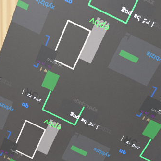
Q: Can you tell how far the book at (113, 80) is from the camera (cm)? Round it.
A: From where the picture was taken, the book at (113, 80) is about 14 cm away.
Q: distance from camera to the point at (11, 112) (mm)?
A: In camera coordinates, the point at (11, 112) has a depth of 157 mm.
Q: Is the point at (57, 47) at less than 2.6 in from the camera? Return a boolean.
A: false
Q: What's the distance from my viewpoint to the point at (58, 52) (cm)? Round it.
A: The estimated depth of the point at (58, 52) from the camera is 14 cm.
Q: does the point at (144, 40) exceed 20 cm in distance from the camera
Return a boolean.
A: false
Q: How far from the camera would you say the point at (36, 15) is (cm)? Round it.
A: Seen from the camera, the point at (36, 15) lies at a depth of 14 cm.
